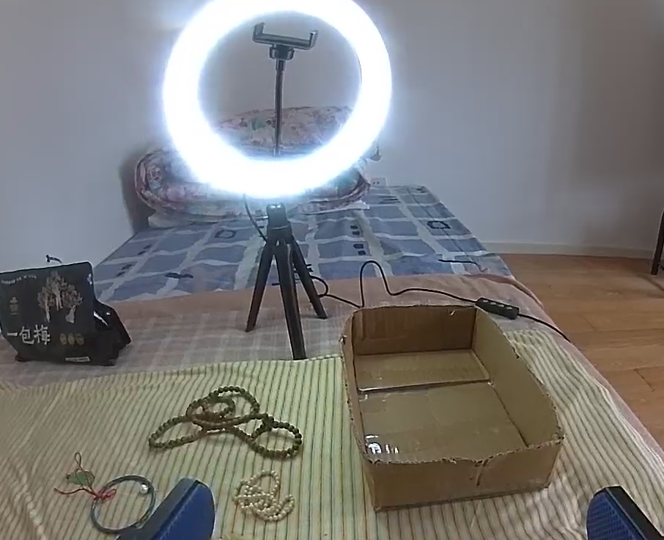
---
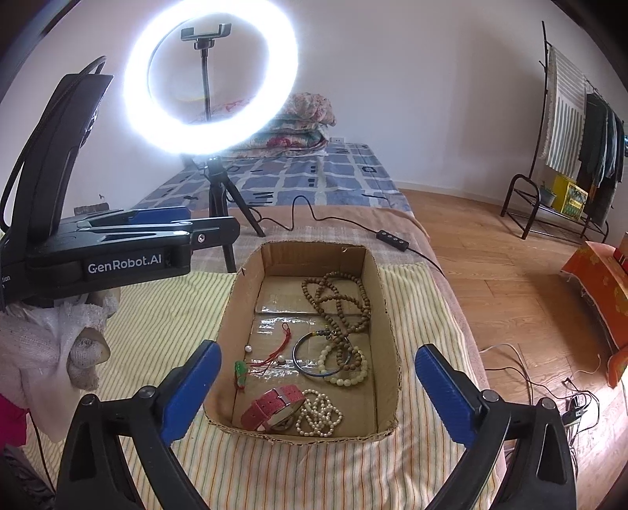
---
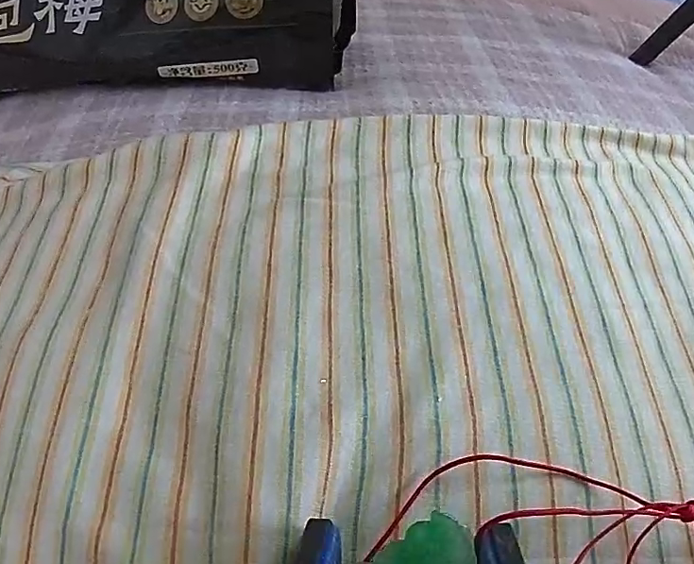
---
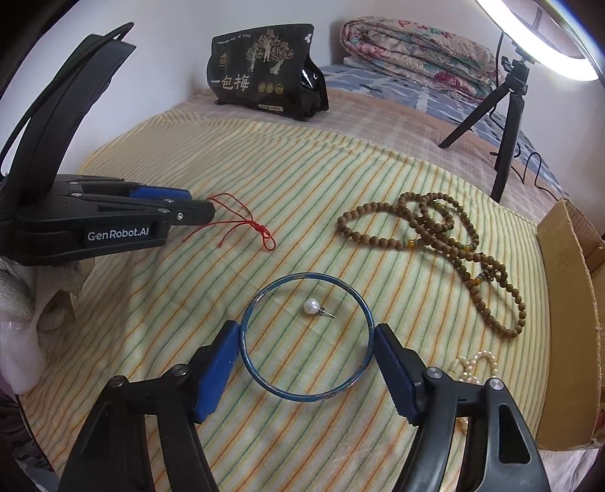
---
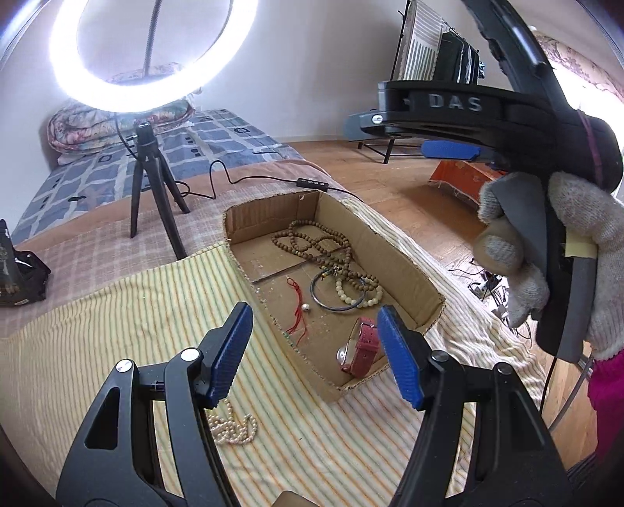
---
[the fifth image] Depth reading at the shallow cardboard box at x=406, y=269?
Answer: About 0.28 metres.
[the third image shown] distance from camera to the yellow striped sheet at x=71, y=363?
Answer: The camera is 0.15 metres from the yellow striped sheet at x=71, y=363.
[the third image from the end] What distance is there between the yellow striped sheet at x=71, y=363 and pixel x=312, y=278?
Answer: Estimated: 0.07 metres.
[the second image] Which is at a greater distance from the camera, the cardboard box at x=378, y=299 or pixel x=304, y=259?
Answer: That's pixel x=304, y=259.
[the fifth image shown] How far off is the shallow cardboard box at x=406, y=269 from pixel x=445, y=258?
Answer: I'd say 0.81 metres.
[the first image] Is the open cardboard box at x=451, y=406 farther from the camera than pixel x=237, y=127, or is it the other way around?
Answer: Pixel x=237, y=127 is the more distant one.
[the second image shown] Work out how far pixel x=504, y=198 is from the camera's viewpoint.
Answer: It's 1.52 metres away.
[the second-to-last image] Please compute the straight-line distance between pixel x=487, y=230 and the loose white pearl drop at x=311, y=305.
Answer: Estimated: 0.19 metres.
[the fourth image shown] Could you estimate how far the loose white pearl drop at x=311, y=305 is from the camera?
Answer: Approximately 0.13 metres.
